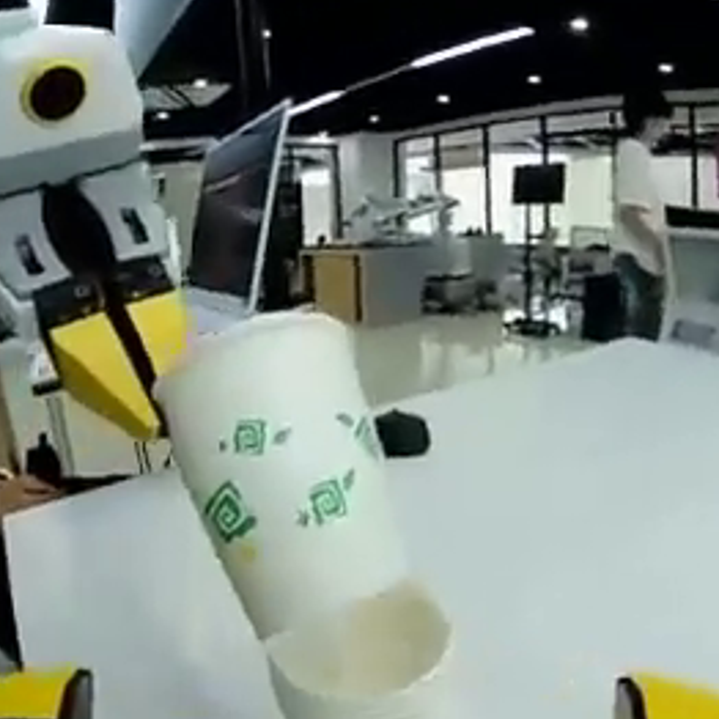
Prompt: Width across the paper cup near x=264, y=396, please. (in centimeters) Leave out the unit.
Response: 5.6

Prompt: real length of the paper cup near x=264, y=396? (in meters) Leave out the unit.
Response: 0.084

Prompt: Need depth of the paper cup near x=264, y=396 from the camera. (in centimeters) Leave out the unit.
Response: 15.9

